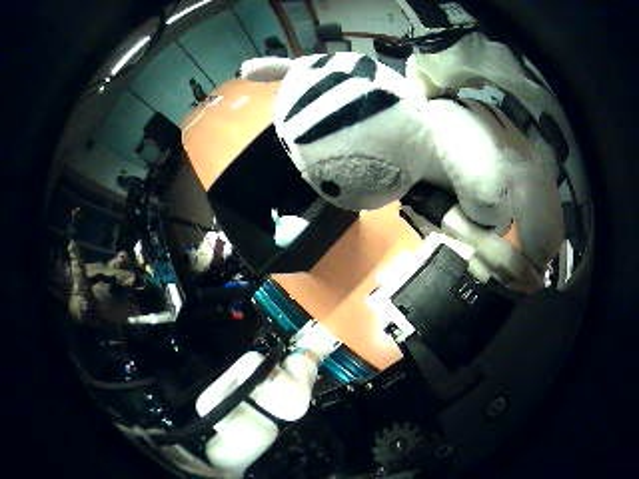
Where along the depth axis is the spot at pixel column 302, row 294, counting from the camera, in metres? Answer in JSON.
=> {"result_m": 0.500}
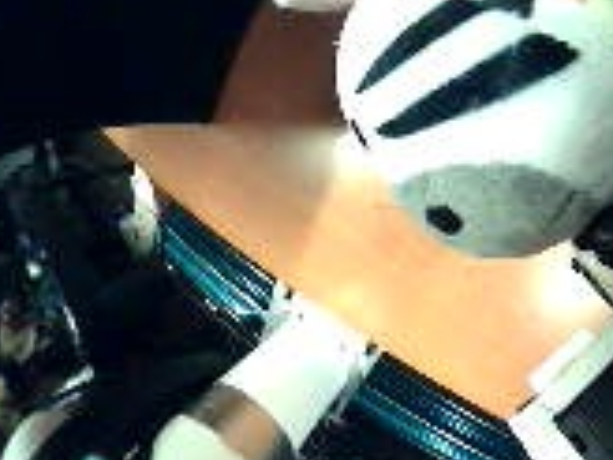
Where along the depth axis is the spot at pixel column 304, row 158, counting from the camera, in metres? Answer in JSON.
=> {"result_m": 0.237}
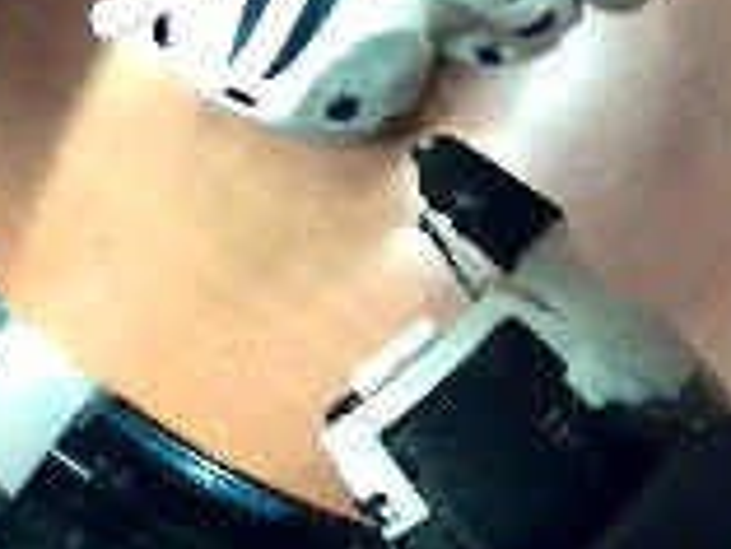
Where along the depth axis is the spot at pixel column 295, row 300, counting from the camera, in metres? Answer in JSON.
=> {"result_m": 0.144}
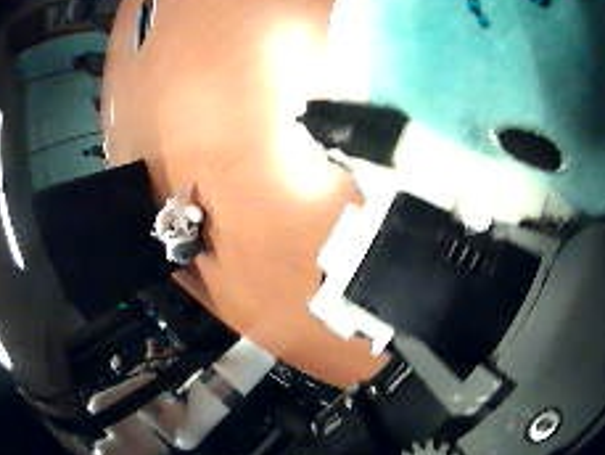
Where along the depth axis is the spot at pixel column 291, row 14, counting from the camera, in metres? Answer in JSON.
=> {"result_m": 0.075}
